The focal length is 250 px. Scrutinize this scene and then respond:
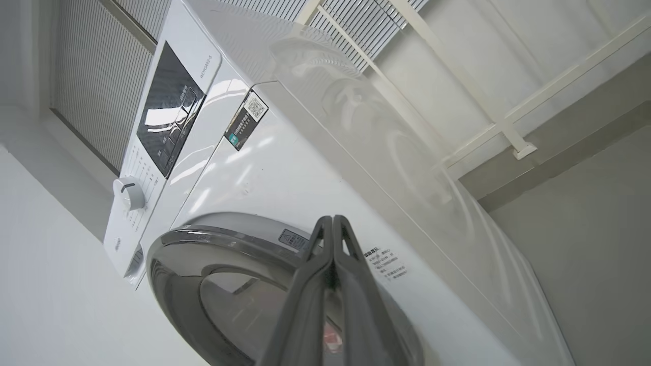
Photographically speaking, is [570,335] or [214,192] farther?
[570,335]

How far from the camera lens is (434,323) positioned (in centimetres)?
28.0

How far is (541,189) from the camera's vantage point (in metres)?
0.815

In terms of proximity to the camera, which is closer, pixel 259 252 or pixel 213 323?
pixel 259 252

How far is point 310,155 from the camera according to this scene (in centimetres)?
25.2

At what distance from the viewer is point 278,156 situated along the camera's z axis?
0.266m

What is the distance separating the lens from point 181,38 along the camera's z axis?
0.273 meters

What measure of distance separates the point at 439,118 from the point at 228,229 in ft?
3.114

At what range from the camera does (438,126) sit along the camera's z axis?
0.994m

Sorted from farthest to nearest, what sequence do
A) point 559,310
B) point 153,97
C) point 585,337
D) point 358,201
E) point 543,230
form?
point 543,230 > point 559,310 > point 585,337 > point 153,97 > point 358,201

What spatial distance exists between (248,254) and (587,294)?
0.724 meters

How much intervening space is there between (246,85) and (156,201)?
261 millimetres

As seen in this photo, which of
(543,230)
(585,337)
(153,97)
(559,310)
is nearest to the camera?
(153,97)

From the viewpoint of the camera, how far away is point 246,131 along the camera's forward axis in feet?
0.885

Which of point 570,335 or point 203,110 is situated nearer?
point 203,110

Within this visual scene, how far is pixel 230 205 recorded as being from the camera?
32.2 cm

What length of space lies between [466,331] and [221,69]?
38.7 cm

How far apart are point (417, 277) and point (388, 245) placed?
0.047 m

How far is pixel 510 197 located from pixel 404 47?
666mm

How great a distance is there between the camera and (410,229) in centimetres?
27.7

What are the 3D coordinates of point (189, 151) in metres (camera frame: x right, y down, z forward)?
(-0.171, -0.041, 0.318)

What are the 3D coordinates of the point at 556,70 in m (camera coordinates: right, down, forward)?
(0.793, -0.380, 0.796)

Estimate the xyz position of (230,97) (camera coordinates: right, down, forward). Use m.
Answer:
(-0.098, -0.091, 0.264)
